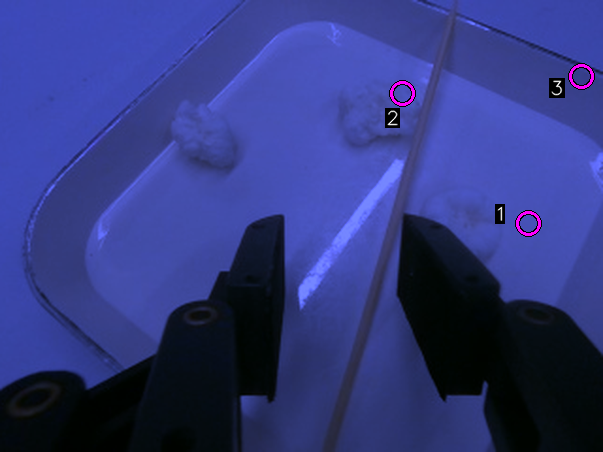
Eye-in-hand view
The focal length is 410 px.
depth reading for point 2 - 13 centimeters
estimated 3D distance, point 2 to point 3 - 6 centimeters
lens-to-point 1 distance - 13 centimeters
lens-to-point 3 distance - 13 centimeters
